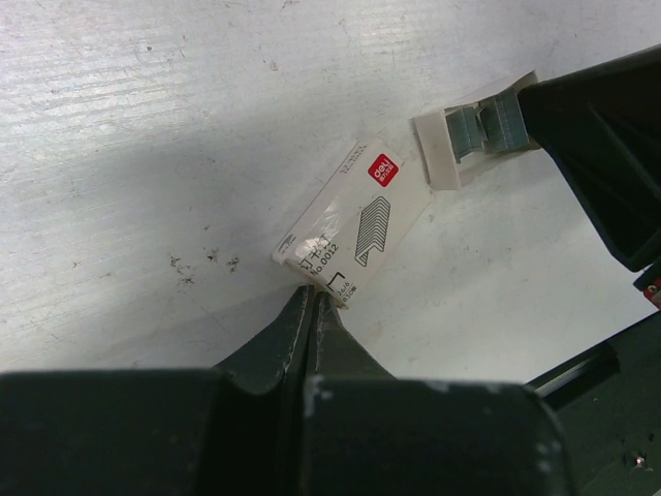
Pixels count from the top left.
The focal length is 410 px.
How far do you reckon the spot at (523,241) is from the spot at (606,311)? [cm] Just the number.
8.8
The spot at (523,241) vs the spot at (131,144): is the first one farther from the camera?
yep
Tell which is farther away: the spot at (606,311) or the spot at (471,79).
spot at (606,311)
Measured from the camera, is the spot at (420,384) farther than the spot at (498,365)?
nope
Depth of the spot at (230,203) from the viewer? [cm] Just the number.
13.3
